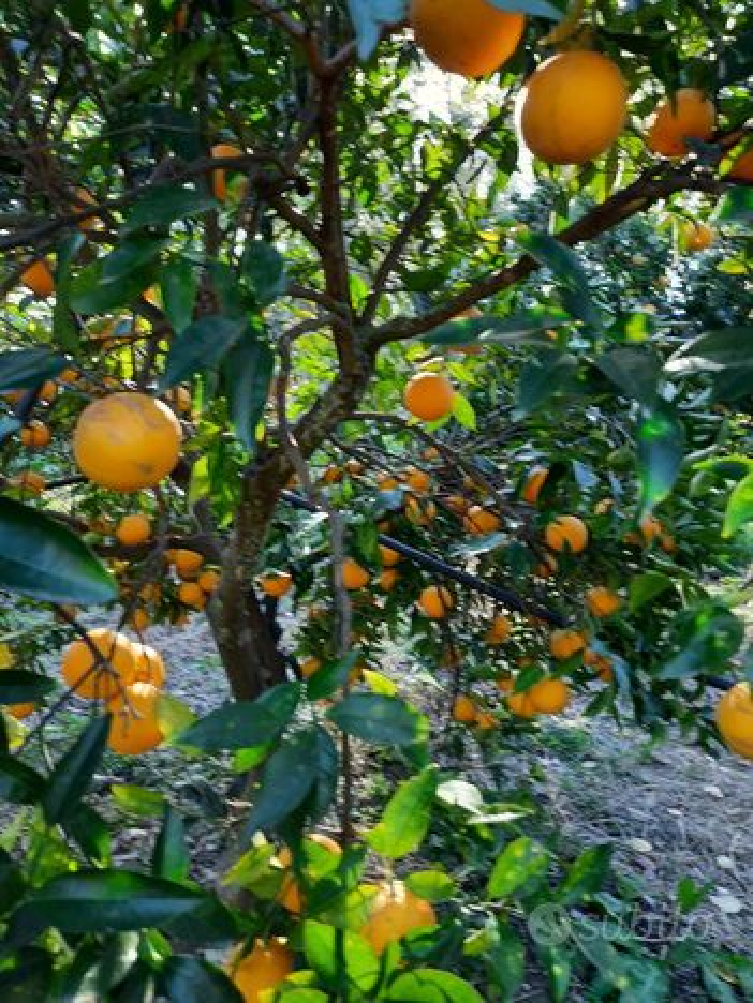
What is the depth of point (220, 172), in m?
1.35
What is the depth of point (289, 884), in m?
0.69
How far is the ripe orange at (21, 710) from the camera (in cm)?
133.8
